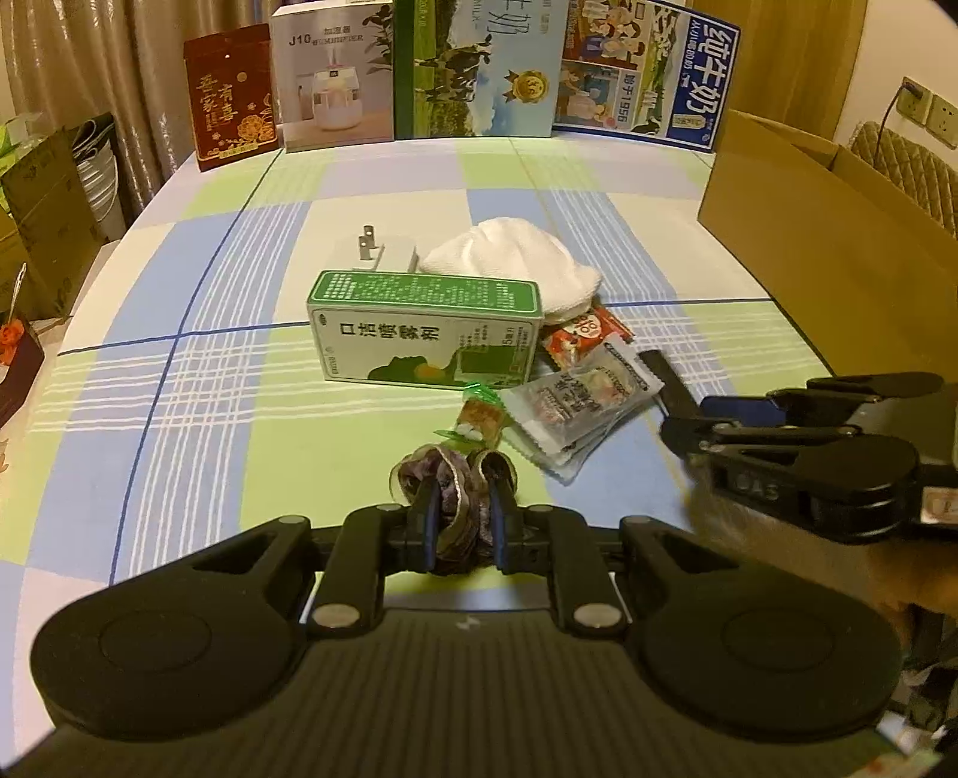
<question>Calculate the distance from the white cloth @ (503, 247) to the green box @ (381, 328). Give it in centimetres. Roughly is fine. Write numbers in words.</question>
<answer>ten centimetres</answer>
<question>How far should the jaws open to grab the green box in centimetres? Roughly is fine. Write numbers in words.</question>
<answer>six centimetres</answer>
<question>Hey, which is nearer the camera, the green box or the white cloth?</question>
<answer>the green box</answer>
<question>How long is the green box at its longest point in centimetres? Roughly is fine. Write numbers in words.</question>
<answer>eleven centimetres</answer>
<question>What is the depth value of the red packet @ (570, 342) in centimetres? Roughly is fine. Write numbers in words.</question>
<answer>twenty-five centimetres</answer>
